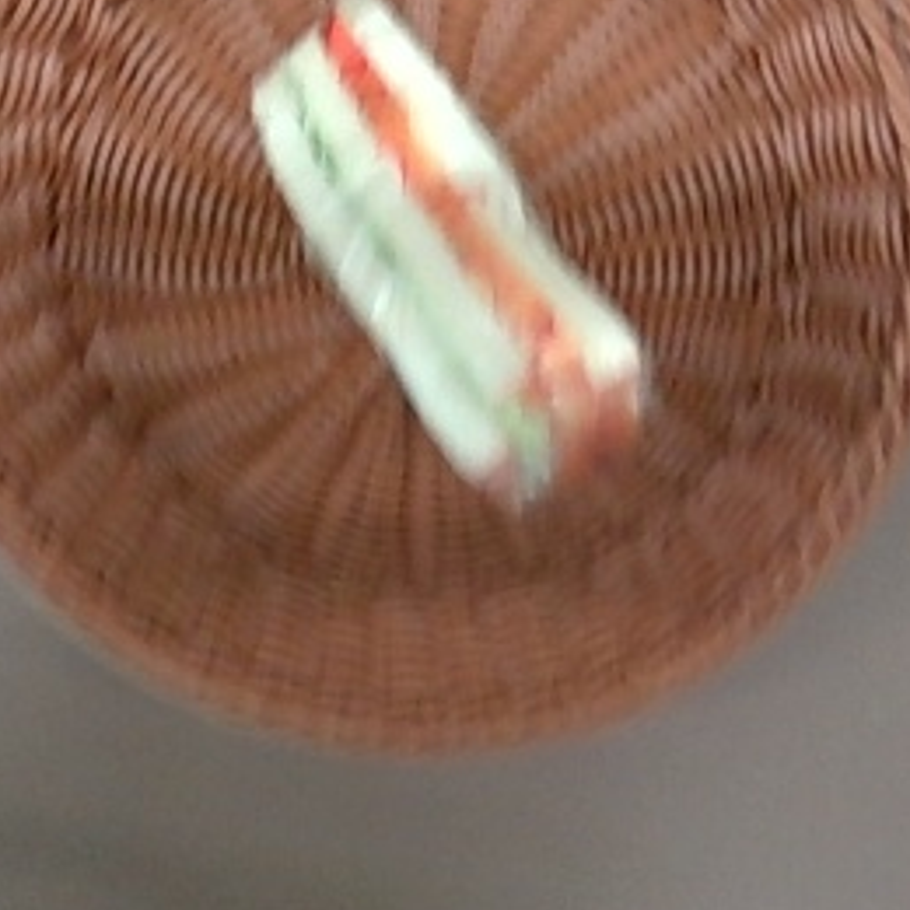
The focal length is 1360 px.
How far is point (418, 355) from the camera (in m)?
0.32
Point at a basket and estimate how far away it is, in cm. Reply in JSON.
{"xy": [64, 505], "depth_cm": 40.6}
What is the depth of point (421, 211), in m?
0.33
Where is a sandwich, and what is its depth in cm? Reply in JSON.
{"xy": [446, 243], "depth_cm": 32.1}
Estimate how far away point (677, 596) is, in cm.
41.6
